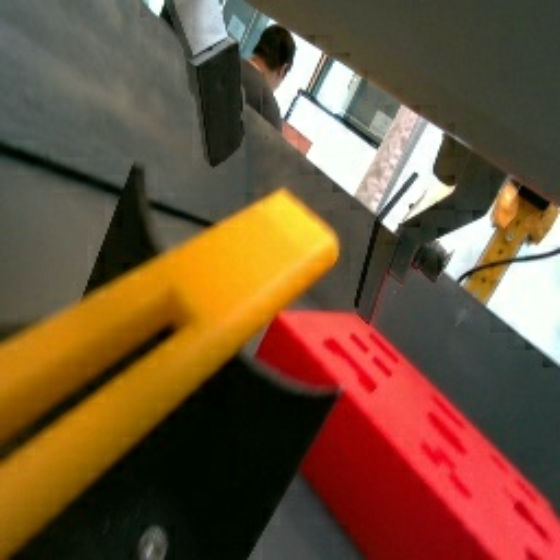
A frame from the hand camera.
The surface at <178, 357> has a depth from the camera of 106mm.
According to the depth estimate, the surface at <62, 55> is 317mm from the camera.
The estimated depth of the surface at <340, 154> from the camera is 2375mm.
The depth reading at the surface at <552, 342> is 1878mm.
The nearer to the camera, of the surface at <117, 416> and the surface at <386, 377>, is the surface at <117, 416>.
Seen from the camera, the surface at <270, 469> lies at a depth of 119mm.
